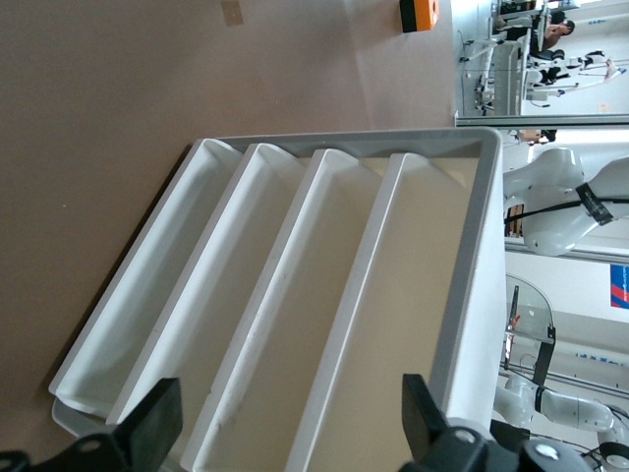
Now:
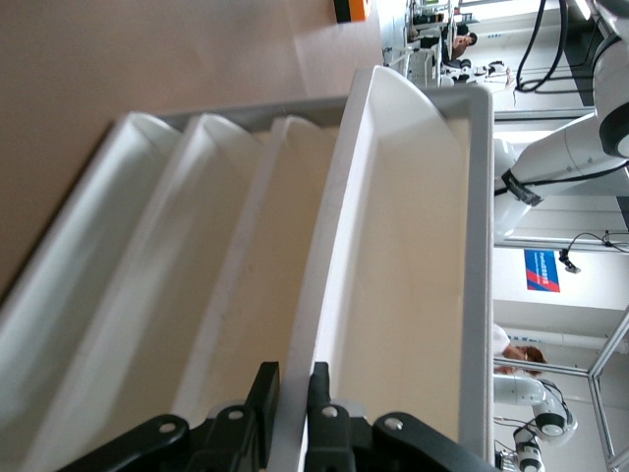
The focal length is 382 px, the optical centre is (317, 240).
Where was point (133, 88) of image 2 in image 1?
[207, 115]
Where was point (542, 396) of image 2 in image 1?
[609, 423]
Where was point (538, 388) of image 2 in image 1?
[605, 414]
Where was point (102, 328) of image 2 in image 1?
[172, 313]
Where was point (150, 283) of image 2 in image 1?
[209, 280]
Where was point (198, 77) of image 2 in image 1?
[262, 100]
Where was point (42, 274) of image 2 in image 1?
[132, 267]
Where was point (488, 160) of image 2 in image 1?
[488, 200]
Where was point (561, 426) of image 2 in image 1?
[628, 458]
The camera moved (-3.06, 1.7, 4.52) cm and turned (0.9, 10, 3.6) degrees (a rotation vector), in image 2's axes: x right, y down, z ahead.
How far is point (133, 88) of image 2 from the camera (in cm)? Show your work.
Match in image 1: (207, 115)
Lens distortion: small
Without the rotation = (207, 115) rotated by (-0.9, -10, -3.6) degrees = (123, 123)
Disparity in y = 123 - 88 = 35 px
Pixels from centre = 123 - 240 = -117 px
Depth = (focal length * move down - pixels from centre * move ahead) / disparity = (382 * 1.7 - (-117) * 4.52) / 35 = (649.4 - (-528.84)) / 35 = 1178.24 / 35 = 33.7 cm
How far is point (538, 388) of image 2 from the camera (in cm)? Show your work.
Match in image 1: (605, 414)
Lens distortion: small
Without the rotation = (605, 414) rotated by (-0.9, -10, -3.6) degrees = (522, 388)
Disparity in x = 522 - 538 = -16 px
Pixels from centre = 522 - 317 = 205 px
Depth = (focal length * move right - pixels from centre * move ahead) / disparity = (382 * (-3.06) - 205 * 4.52) / (-16) = (-1168.92 - 926.6) / (-16) = -2095.52 / (-16) = 131.0 cm
